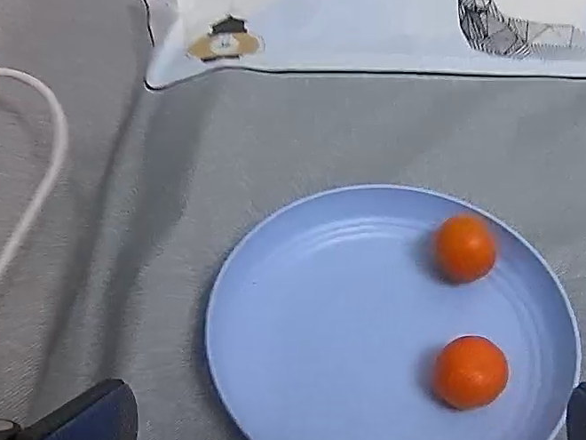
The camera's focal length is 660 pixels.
Please state which is smaller in reality, the blue plate seen at [331, 310] or the orange seen at [470, 371]. -> orange
The orange seen at [470, 371] is the destination. Which way should the blue plate seen at [331, 310] be pushed: left or right? -> right
